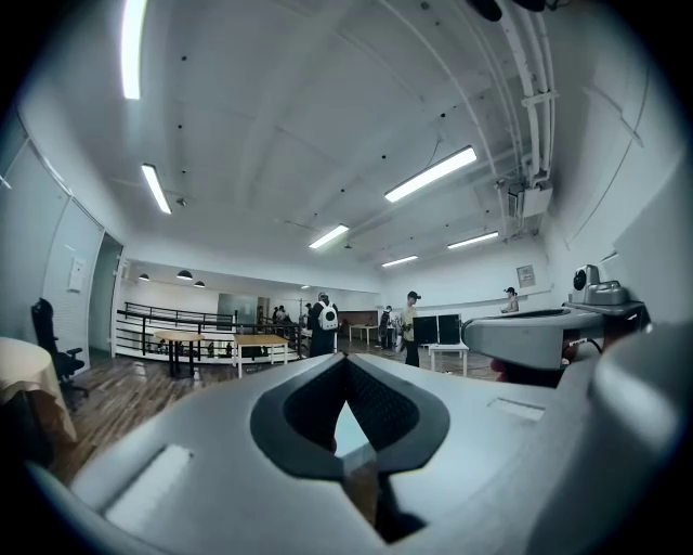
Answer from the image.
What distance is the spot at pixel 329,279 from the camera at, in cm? 533.2 cm
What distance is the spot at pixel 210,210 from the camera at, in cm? 318.6 cm
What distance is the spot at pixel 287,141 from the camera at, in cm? 193.9 cm
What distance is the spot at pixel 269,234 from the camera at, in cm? 419.4 cm
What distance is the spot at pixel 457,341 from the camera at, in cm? 220.4 cm
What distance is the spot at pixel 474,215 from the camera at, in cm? 315.8 cm
